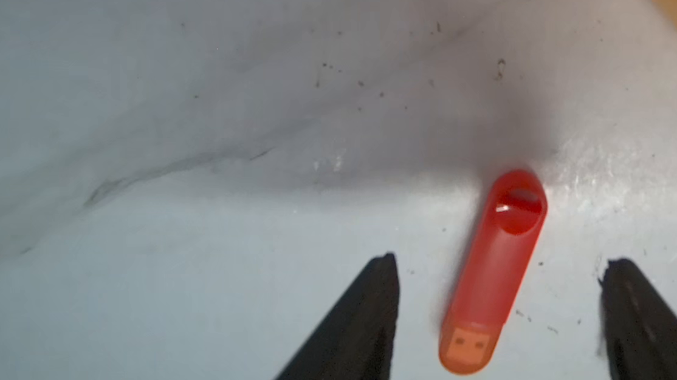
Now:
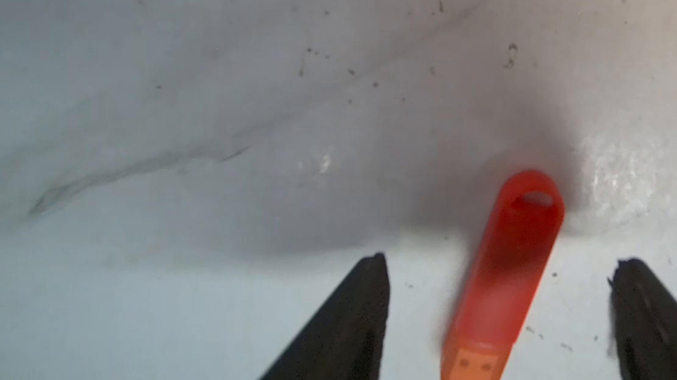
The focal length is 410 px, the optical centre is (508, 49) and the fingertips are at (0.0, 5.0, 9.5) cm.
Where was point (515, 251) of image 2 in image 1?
[504, 242]
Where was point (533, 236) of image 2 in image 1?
[520, 228]
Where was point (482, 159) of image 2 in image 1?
[474, 160]
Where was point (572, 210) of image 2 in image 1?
[555, 205]
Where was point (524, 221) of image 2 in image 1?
[512, 215]
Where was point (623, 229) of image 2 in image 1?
[603, 223]
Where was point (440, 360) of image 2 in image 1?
[438, 339]
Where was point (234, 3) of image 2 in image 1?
[260, 25]
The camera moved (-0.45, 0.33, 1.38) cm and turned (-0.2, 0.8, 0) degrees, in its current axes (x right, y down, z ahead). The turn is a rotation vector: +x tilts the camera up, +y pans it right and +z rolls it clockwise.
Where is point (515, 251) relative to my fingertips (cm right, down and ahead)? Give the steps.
Match in image 1: (504, 242)
Lens distortion: small
Without the rotation = (504, 242) rotated by (0.2, -0.8, 0) degrees = (498, 240)
Disparity in x = 498 - 515 = -17 px
Pixels from centre = 498 - 508 = -10 px
Depth = (focal length * move right - pixels from centre * move ahead) / disparity = (410 * (-0.45) - (-10) * 1.38) / (-17) = (-184.5 - (-13.8)) / (-17) = -170.7 / (-17) = 10.0 cm
Right of the camera ~ 0.2 cm
Down from the camera ~ 4.6 cm
Offset = (right, down, depth) - fingertips = (0.2, 4.6, 10.0) - (0.0, 5.0, 9.5) = (0.2, -0.4, 0.5) cm
Between the fingers? maybe
